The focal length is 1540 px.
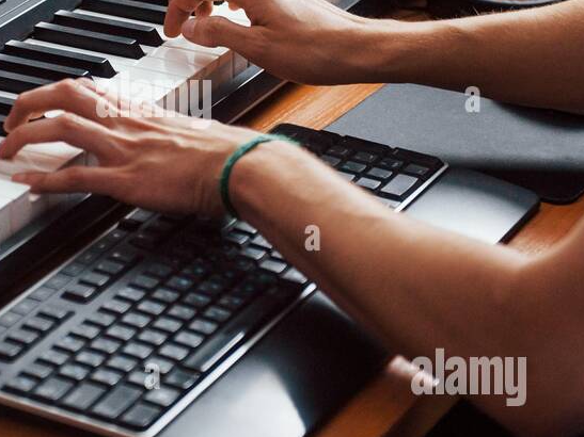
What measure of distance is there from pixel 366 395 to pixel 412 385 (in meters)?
0.03

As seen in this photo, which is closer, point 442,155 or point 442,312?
point 442,312

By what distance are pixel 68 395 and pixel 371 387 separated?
20 cm

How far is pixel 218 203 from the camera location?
1090 millimetres

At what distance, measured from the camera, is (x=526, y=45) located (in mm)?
1308

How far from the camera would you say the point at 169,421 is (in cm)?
94

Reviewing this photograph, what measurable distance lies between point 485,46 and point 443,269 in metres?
0.37

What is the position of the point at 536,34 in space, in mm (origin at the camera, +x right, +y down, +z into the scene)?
(204, -154, 1310)

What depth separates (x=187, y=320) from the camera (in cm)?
101

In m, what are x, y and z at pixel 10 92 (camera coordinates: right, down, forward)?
(-0.22, -0.10, 1.20)

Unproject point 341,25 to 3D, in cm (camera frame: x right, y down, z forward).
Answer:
(4, -16, 131)

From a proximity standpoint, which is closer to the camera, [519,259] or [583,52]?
[519,259]

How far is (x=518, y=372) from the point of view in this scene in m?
0.97

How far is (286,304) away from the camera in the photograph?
1.05m

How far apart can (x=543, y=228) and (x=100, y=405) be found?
40 centimetres

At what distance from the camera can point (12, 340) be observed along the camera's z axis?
98cm

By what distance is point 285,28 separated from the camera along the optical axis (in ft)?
4.25

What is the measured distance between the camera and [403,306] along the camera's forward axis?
39.3 inches

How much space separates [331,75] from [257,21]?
0.08 meters

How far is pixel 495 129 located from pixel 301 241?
33cm

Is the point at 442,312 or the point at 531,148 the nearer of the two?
the point at 442,312
